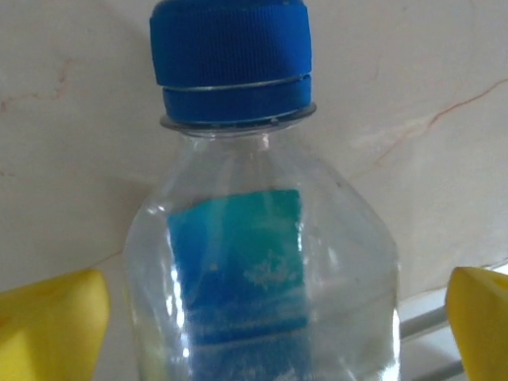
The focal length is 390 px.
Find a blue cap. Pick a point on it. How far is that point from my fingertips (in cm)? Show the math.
Where the fingertips would meet: pixel (276, 288), depth ≈ 9.4 cm
Blue cap: pixel (231, 50), depth ≈ 7.1 cm
Forward = object depth - fingertip depth = 7.1 - 9.4 = -2.3 cm
Right of the fingertips ≈ -0.9 cm
Down from the fingertips ≈ -5.2 cm
Straight-line distance = sqrt(forward^2 + right^2 + down^2) = sqrt((-2.3)^2 + (-0.9)^2 + (-5.2)^2) = 5.8 cm
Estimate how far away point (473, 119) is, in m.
0.12
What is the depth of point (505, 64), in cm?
11.8
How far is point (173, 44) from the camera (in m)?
0.07
